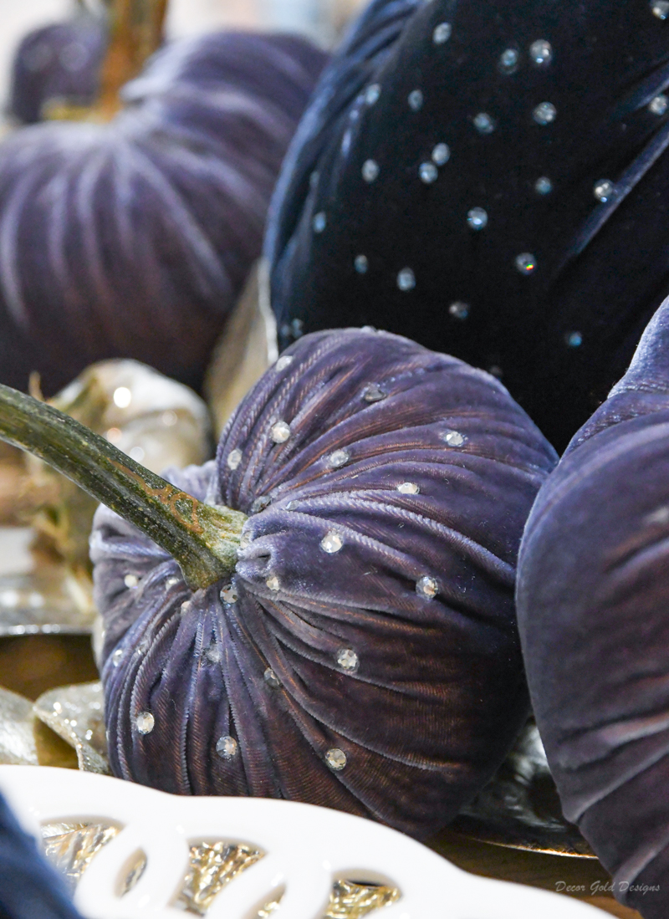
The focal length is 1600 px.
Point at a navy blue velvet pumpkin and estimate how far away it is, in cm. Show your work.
Position in the image: (334, 594)
Edge pixels: (223, 793), (462, 363)
Size in the image = sqrt((462 - 223)**2 + (793 - 363)**2) = 492 px
Real size ~ 10.5 cm
Depth = focal length * real size / size in the image = 1600 * 10.5 / 492 = 34.1 cm
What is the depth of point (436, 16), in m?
0.406
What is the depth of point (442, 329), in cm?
41.4
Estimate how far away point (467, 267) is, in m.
0.403
